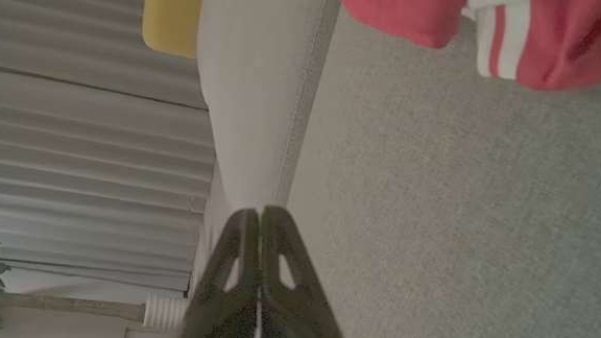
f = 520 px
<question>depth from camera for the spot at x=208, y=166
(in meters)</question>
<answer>4.153 m.</answer>
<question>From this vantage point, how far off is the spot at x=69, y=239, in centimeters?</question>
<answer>413.6 cm.</answer>
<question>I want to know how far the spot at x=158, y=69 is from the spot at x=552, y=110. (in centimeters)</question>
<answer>391.8 cm.</answer>
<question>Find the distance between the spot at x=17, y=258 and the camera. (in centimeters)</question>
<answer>406.7 cm.</answer>
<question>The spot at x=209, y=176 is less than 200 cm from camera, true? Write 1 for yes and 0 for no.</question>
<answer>0</answer>
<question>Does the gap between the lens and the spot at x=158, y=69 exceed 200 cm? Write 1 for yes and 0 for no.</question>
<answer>1</answer>
